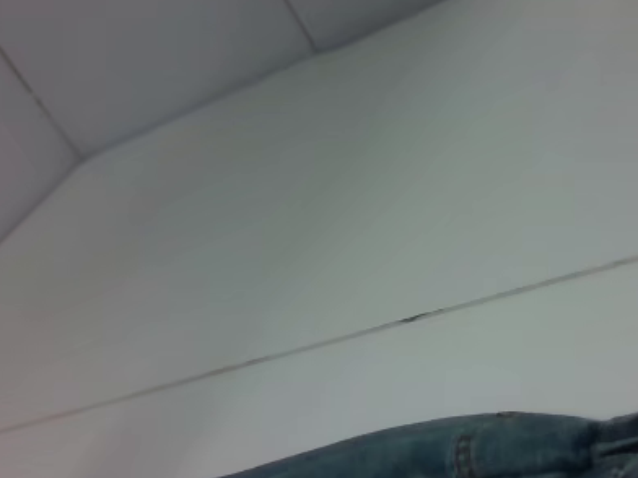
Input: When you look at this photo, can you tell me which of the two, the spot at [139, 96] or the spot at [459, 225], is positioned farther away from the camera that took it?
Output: spot at [139, 96]
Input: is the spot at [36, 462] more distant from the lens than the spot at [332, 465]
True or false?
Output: true
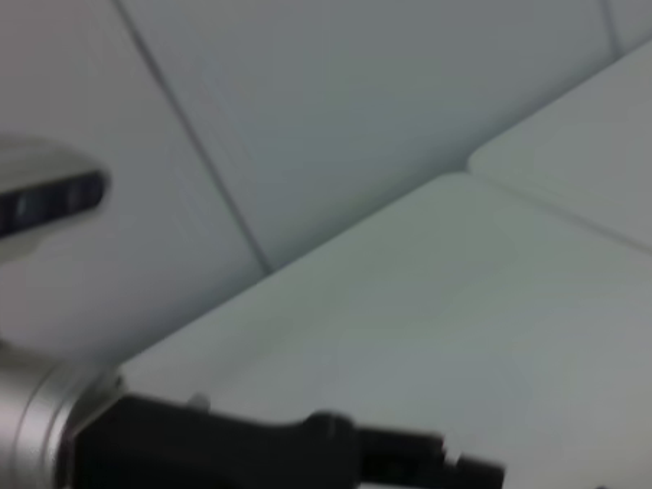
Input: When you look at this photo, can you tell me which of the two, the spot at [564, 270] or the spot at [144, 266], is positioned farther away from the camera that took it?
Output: spot at [144, 266]
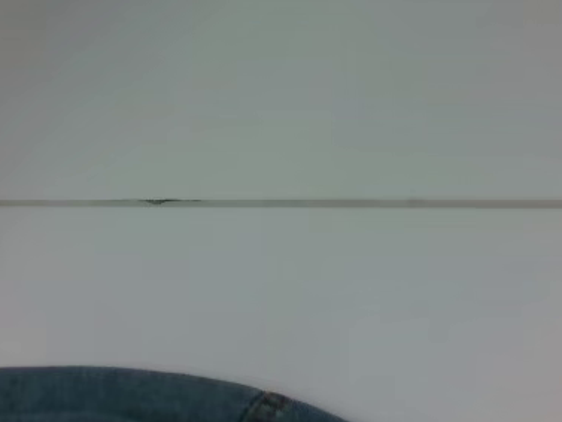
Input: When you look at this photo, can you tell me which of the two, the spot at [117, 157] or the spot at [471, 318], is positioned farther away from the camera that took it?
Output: spot at [117, 157]
